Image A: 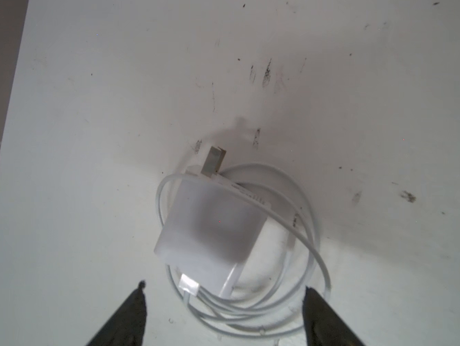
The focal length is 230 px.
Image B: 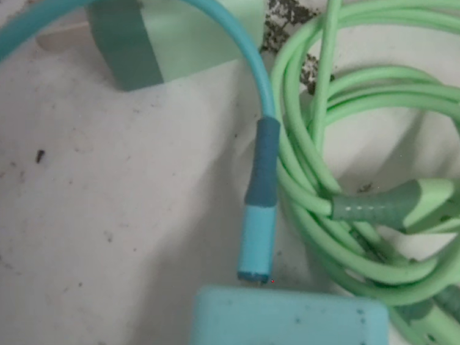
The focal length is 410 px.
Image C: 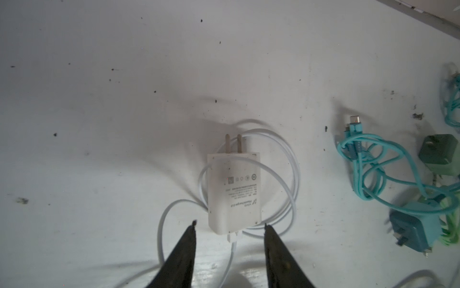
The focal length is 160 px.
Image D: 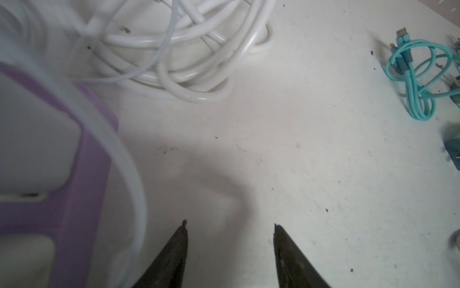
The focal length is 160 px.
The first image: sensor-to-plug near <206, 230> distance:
12.4 cm.
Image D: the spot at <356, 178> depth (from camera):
15.2 cm.
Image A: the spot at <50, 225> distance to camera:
19.8 cm.
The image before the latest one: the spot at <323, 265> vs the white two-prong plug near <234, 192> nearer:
The white two-prong plug near <234, 192>.
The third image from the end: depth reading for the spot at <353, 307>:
7.8 cm.
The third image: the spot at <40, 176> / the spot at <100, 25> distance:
12.0 cm.
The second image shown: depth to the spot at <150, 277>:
11.2 cm.
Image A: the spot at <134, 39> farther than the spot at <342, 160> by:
3.9 cm.
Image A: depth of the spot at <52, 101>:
19.6 cm.
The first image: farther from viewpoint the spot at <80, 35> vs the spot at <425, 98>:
The spot at <80, 35>.
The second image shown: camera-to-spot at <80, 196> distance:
12.1 cm.
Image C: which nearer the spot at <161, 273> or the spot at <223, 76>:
The spot at <161, 273>.
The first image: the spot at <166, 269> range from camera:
16.4 cm.
